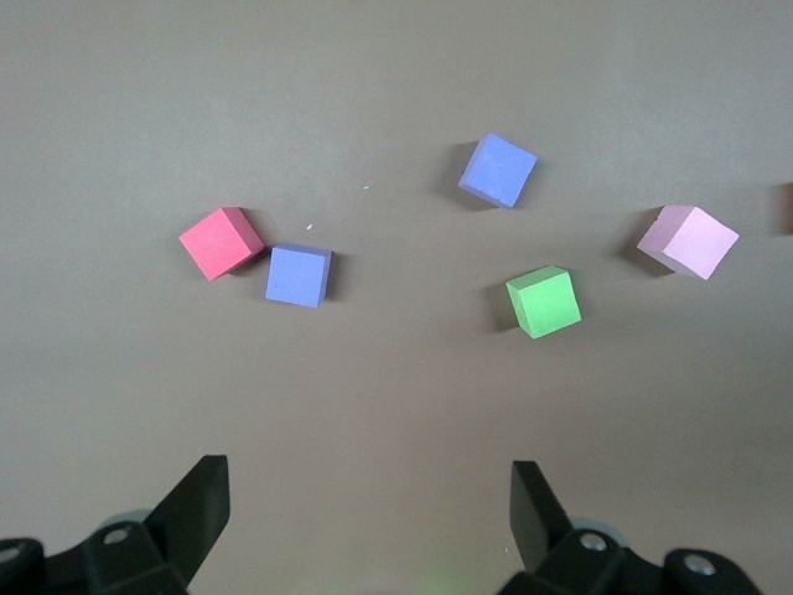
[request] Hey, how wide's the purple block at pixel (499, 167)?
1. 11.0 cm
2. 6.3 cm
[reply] 2. 6.3 cm
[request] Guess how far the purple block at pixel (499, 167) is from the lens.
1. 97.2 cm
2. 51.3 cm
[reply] 2. 51.3 cm
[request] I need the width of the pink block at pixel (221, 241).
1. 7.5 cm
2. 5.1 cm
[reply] 1. 7.5 cm
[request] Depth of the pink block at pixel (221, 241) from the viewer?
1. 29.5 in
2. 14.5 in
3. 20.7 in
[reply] 3. 20.7 in
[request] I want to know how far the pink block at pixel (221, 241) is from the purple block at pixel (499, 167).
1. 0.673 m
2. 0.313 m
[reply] 2. 0.313 m
